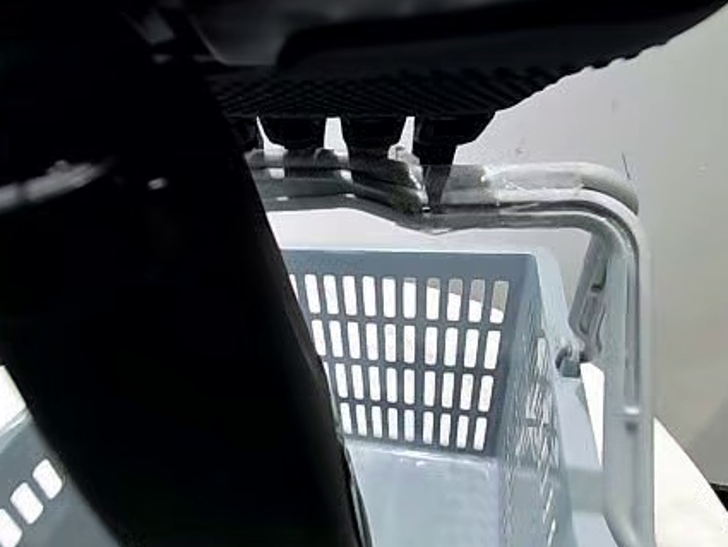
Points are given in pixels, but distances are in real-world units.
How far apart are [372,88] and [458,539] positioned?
1.239 feet

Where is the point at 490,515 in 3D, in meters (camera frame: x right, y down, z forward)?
(0.092, 0.177, 0.383)

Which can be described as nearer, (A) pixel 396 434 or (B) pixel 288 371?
(B) pixel 288 371

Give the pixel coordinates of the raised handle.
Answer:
(543, 199)

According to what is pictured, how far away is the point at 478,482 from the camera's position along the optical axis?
40.7cm

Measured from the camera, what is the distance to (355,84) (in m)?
0.065

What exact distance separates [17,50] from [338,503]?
0.080m

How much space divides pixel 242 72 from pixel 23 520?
0.264 meters

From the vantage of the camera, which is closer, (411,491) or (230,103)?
(230,103)

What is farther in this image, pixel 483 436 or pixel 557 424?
pixel 483 436

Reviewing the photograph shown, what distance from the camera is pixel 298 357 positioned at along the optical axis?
6.8 cm

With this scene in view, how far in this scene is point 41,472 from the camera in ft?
0.796

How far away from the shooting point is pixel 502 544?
36.4 centimetres

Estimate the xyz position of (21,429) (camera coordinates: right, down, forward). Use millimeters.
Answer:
(-161, 73, 234)

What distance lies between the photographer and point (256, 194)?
2.46 inches

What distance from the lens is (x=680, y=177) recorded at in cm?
60.0

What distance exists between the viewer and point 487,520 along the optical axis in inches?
15.01

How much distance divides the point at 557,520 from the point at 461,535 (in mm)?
199
